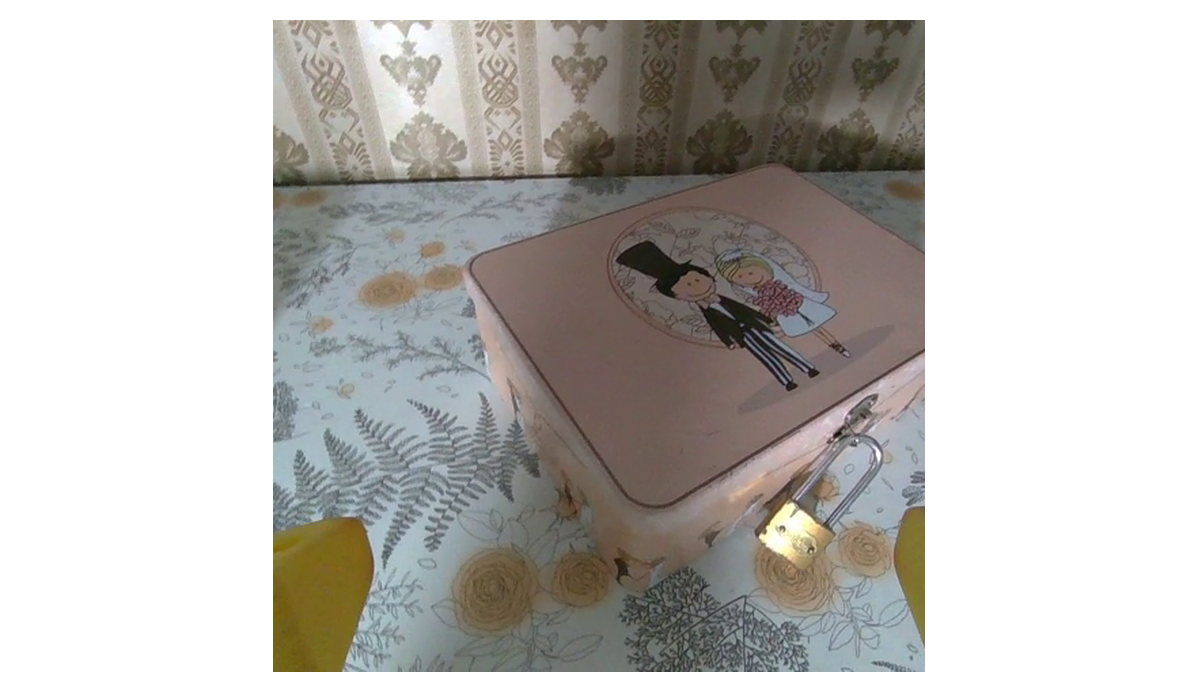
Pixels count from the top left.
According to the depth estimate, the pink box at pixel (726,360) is 246 mm from the camera.
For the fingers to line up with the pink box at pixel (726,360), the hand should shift 46 mm to the right.
